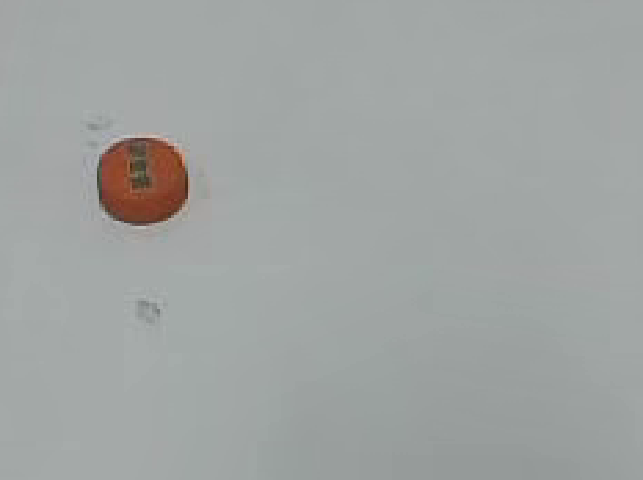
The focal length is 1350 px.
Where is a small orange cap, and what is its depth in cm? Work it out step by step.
Pixel: (142, 177)
Edge pixels: (97, 182), (186, 182)
Span in the image = 186 - 97 = 89 px
Real span ≈ 2.8 cm
Depth = focal length * real span / span in the image = 1350 * 2.8 / 89 = 42.5 cm
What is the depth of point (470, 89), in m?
0.479
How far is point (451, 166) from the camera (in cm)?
45.6
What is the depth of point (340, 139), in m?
0.464
